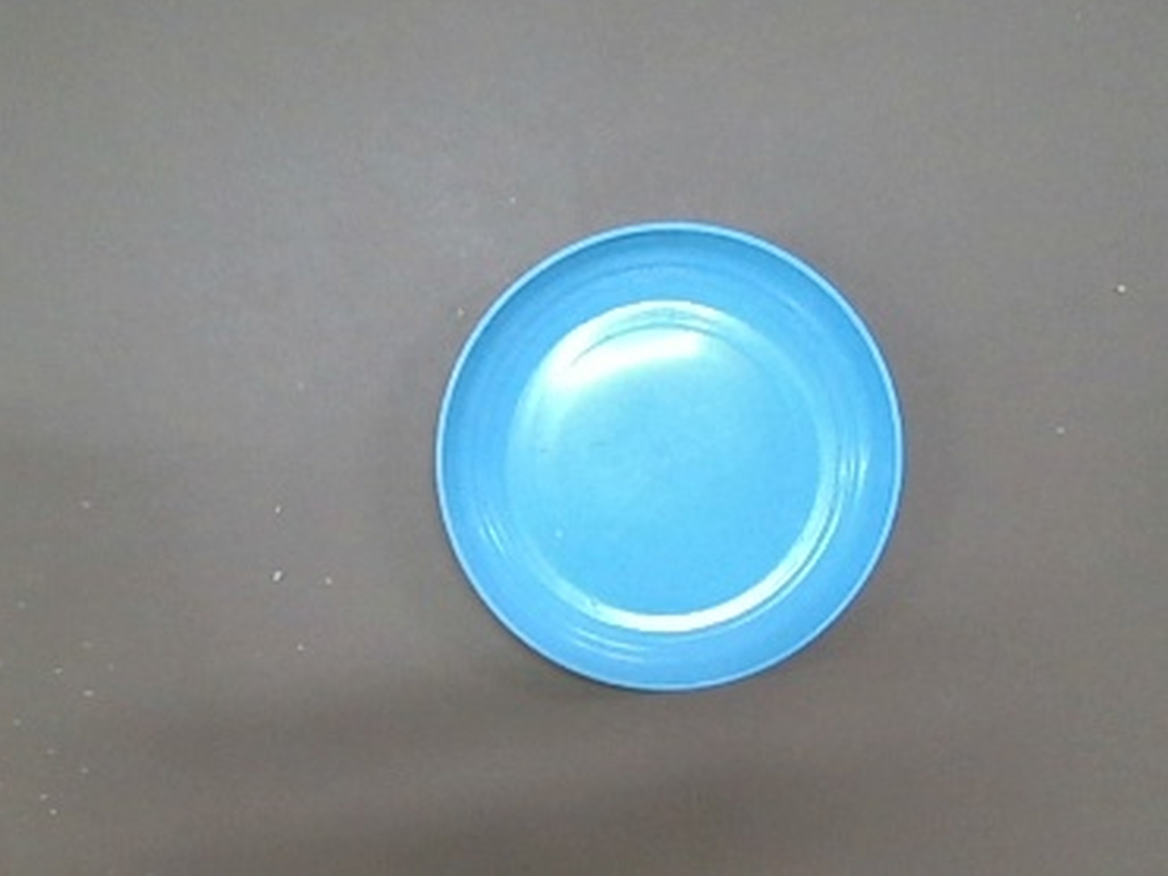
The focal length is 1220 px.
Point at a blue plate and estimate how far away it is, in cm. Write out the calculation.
Location: (673, 441)
Opposite edges: (670, 224), (670, 689)
Apparent size = 689 − 224 = 465 px
True size ≈ 19.9 cm
Depth = focal length × true size / apparent size = 1220 × 19.9 / 465 = 52.2 cm
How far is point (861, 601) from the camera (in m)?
0.55
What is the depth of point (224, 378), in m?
0.54
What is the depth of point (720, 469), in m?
0.53
